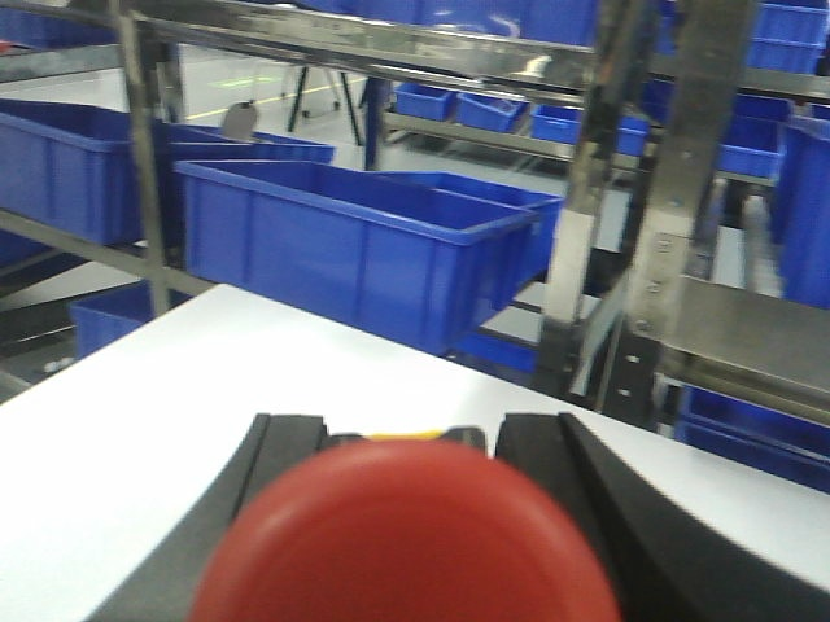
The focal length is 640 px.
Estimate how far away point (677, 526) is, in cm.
8.4
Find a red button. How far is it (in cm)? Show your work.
Position in the image: (405, 551)
Edges: (228, 531), (577, 531)
Size in pixels = 577 - 228 = 349 px
Real size ≈ 3.8 cm
Distance = focal length · real size / size in pixels = 640 · 3.8 / 349 = 7.0 cm
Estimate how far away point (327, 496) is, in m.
0.07
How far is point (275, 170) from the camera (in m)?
1.15
